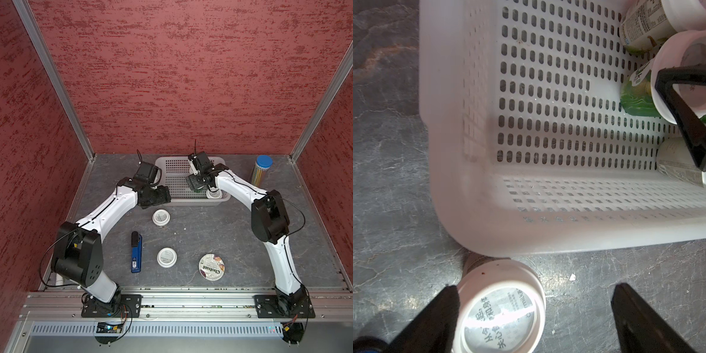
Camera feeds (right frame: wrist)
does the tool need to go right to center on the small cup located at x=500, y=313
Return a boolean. false
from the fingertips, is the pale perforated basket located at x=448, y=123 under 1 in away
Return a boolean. false
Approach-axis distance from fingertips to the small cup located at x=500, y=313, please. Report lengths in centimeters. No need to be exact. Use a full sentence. Looking down the gripper's axis, the fingertips are behind the small cup located at x=500, y=313 by 3 cm.
